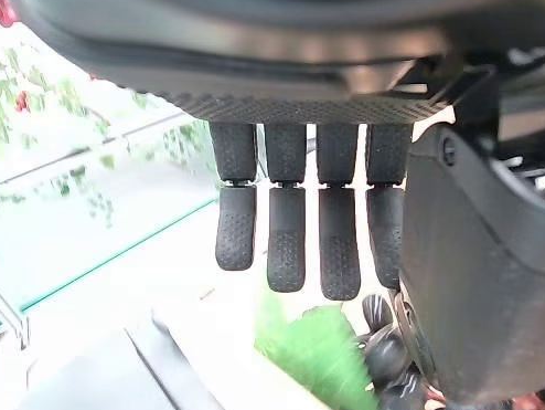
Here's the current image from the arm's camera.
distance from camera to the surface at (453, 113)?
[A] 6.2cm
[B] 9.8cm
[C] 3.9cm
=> A
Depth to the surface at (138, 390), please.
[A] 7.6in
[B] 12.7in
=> B
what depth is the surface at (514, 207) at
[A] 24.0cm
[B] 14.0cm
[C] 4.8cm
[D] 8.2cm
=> C
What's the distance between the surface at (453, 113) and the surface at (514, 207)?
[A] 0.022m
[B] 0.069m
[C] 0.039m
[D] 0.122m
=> A
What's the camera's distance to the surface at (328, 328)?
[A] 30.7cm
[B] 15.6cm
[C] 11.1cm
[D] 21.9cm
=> B
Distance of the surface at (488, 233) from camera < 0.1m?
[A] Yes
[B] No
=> A
